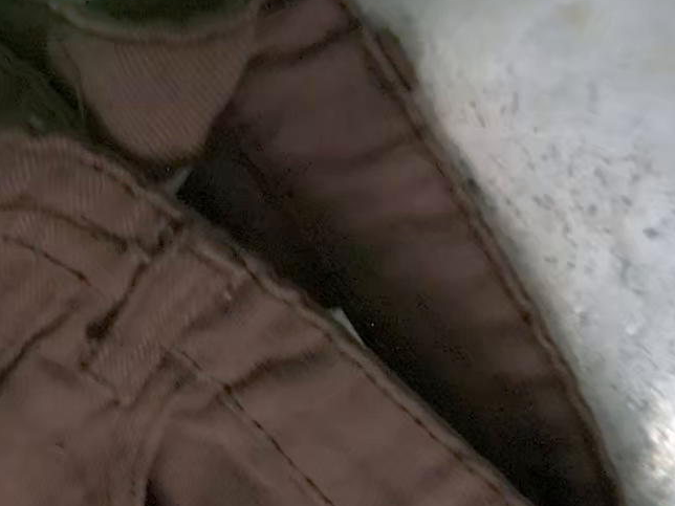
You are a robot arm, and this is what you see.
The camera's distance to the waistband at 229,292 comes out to 5.6 in.
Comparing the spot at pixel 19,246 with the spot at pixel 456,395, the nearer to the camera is the spot at pixel 19,246.
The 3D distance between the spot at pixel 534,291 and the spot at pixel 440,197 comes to 1.1 in.
